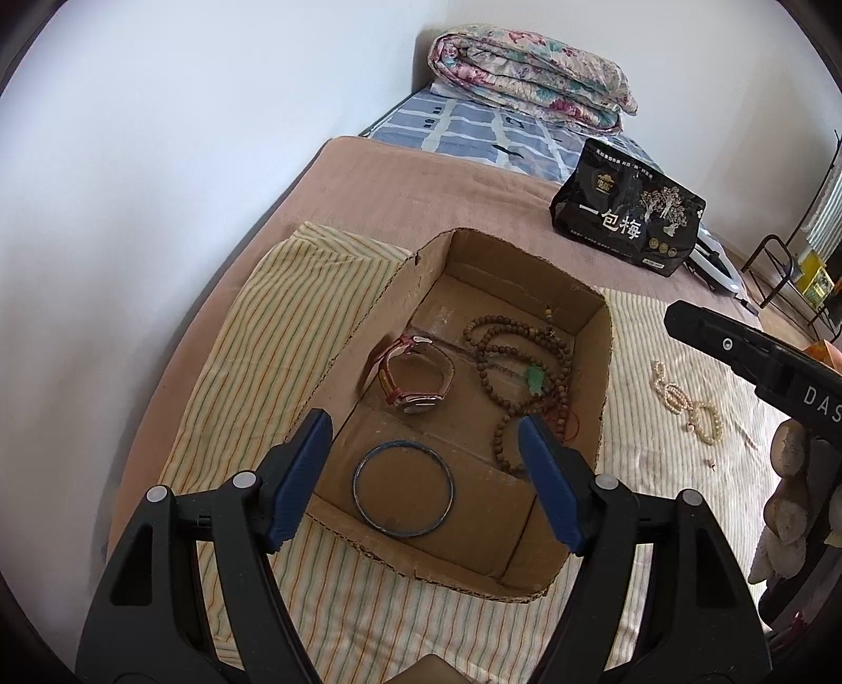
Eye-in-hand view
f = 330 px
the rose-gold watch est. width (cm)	6
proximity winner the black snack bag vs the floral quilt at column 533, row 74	black snack bag
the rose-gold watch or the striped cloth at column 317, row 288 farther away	striped cloth
